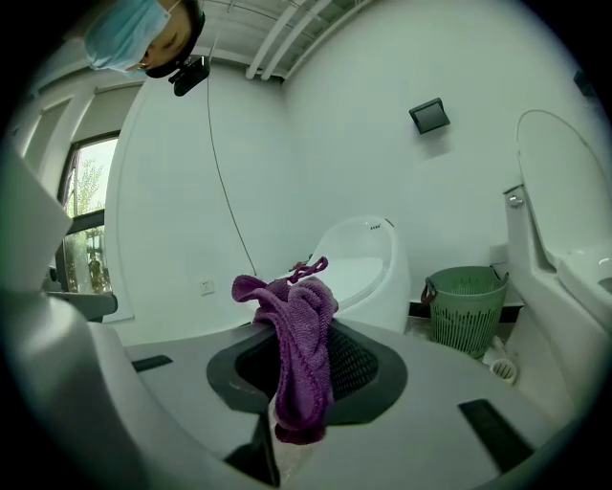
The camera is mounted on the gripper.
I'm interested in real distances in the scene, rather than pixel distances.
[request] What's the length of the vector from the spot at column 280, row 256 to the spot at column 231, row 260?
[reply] 370 mm
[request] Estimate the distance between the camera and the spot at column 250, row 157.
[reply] 1028 mm
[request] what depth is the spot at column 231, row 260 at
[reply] 905 mm
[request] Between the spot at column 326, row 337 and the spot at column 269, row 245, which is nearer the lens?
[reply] The spot at column 326, row 337
